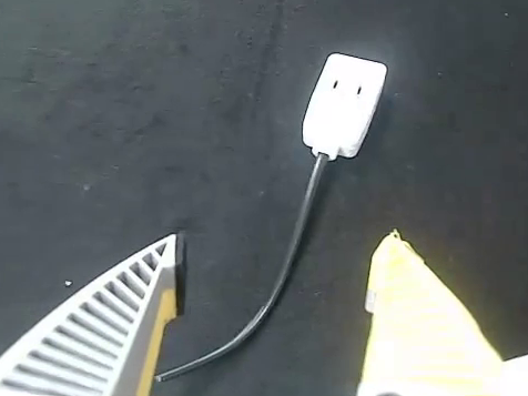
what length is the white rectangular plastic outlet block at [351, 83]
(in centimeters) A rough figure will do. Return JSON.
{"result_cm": 5}
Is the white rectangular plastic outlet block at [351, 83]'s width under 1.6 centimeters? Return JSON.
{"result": false}
